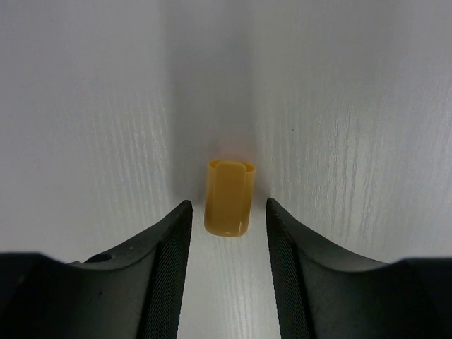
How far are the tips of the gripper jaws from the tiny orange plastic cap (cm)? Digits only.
1.2
